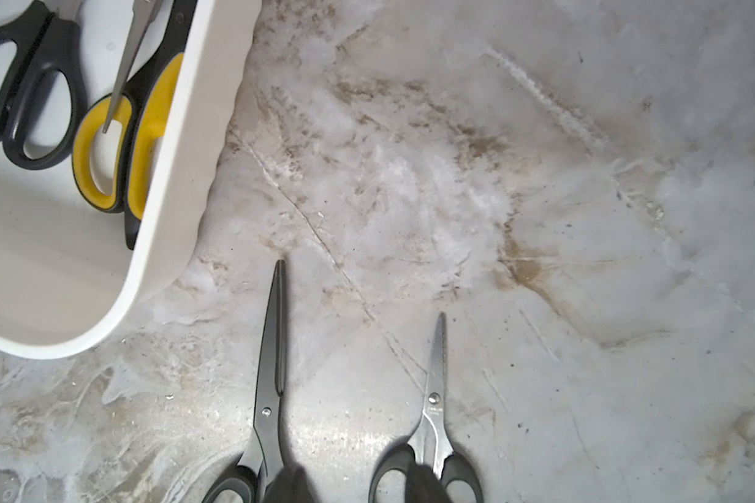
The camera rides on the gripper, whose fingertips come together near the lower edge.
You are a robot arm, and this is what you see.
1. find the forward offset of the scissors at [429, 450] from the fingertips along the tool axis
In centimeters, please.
8.8 cm
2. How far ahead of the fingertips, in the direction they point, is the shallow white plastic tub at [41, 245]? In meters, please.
0.144 m
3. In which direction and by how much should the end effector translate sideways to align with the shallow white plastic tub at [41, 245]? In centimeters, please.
left: 17.9 cm
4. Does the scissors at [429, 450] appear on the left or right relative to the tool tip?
right
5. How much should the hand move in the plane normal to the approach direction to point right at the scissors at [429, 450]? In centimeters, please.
right: 3.6 cm, down: 9.4 cm
